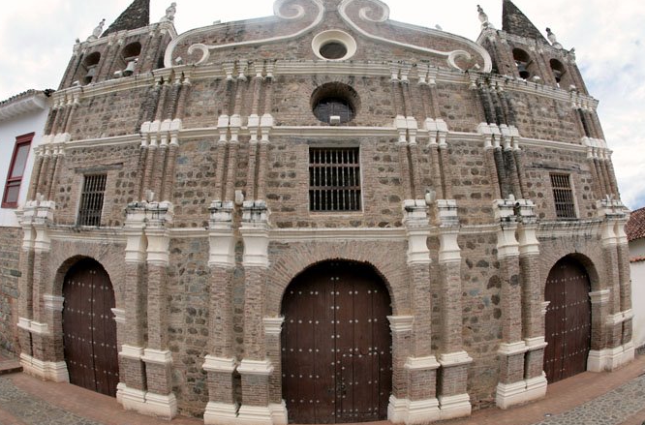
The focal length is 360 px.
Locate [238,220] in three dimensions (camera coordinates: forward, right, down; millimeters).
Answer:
(7721, -1794, 162)

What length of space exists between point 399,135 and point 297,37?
3.69 meters

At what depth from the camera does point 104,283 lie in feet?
29.4

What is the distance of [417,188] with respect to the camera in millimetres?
7890

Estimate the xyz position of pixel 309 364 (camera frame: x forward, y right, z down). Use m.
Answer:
(7.80, -0.28, 3.28)

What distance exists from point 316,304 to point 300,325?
1.85 ft

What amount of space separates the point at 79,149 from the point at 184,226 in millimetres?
4124

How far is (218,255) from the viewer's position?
296 inches

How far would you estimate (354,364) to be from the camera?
7812mm

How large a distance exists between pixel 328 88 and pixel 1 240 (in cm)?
1124

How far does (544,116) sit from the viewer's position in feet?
32.0

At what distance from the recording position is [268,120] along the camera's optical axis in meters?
8.10

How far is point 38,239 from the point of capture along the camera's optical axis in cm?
937

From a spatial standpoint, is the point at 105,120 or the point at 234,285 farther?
the point at 105,120

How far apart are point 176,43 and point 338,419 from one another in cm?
999

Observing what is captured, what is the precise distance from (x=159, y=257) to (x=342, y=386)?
4854 millimetres

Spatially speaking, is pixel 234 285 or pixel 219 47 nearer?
pixel 234 285

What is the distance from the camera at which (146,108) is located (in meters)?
8.86

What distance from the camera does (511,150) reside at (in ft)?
28.6

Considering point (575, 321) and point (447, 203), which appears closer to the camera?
point (447, 203)

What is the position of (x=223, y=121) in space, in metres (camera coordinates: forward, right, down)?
(8.19, -2.26, -2.08)
